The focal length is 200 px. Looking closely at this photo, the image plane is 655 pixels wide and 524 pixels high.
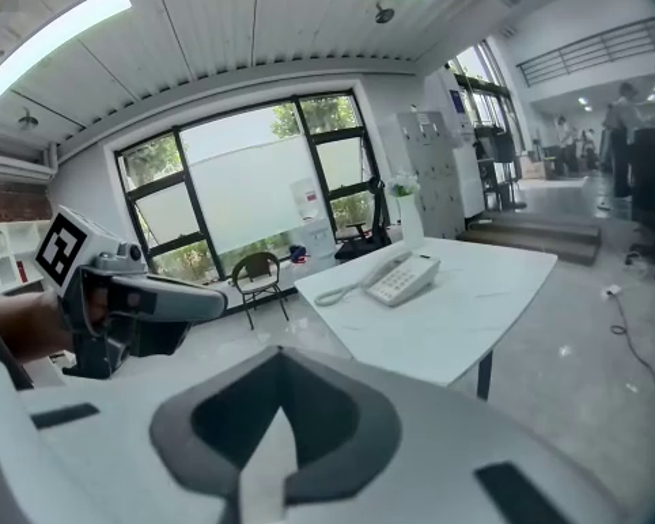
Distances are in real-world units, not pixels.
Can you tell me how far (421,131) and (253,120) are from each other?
89.21 inches

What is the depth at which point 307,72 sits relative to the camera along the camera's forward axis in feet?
6.698

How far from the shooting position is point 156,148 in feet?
6.230

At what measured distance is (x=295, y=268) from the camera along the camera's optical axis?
2.212 metres

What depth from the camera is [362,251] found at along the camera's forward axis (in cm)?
206.3

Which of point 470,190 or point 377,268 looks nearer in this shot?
point 377,268

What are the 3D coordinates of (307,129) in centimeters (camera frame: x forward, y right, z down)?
(254.2, -21.9, -184.7)

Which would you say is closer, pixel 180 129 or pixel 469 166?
pixel 180 129

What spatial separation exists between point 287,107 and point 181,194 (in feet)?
6.309

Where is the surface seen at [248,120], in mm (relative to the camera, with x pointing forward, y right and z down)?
(2282, -1017, -1943)

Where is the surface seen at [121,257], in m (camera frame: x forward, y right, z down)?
(0.139, -0.197, -0.002)

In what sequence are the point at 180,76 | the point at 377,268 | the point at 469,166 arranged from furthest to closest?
the point at 469,166
the point at 180,76
the point at 377,268

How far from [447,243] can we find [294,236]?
2.250 metres

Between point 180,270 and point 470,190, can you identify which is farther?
point 470,190

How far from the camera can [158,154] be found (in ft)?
6.314

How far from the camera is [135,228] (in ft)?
6.432

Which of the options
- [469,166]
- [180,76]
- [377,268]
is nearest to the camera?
[377,268]

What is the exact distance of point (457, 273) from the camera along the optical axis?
0.618 metres

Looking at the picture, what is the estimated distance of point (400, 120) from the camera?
2.236 m

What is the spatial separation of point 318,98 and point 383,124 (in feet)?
3.412

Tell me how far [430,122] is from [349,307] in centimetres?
302.3

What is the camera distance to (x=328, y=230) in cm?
230.1

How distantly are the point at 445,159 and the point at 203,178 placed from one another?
129.70 inches
